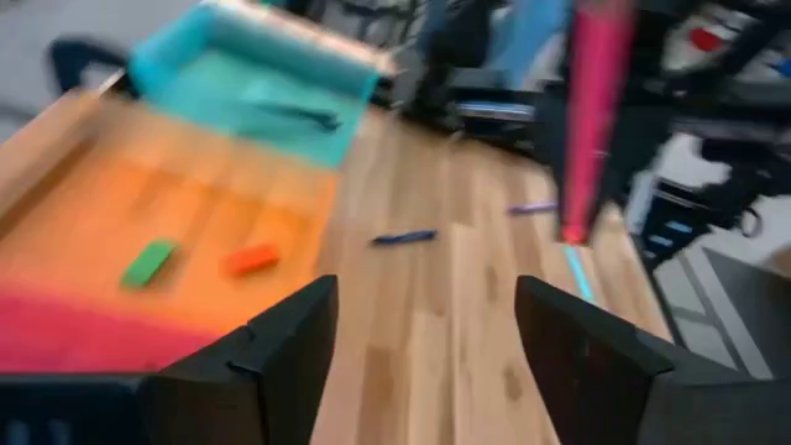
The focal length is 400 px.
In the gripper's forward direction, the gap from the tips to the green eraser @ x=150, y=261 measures 21.4 centimeters.
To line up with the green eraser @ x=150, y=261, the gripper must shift left.
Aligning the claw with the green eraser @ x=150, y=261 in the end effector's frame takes 22.5 centimeters to the left and 9.0 centimeters down.
